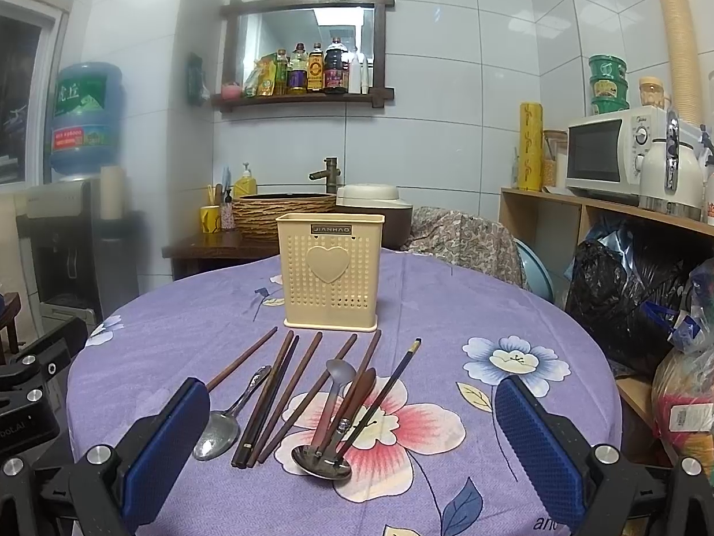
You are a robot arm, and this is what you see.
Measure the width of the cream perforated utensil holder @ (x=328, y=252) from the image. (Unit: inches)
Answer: 5.0 inches
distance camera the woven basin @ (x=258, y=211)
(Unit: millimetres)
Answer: 1068 millimetres
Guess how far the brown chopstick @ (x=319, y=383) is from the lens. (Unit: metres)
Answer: 0.358 metres
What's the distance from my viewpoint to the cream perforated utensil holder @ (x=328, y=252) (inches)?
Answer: 17.9 inches
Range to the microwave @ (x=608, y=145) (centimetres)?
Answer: 77.1 centimetres
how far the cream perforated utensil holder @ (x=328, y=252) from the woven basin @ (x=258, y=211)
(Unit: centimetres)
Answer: 68.9 centimetres
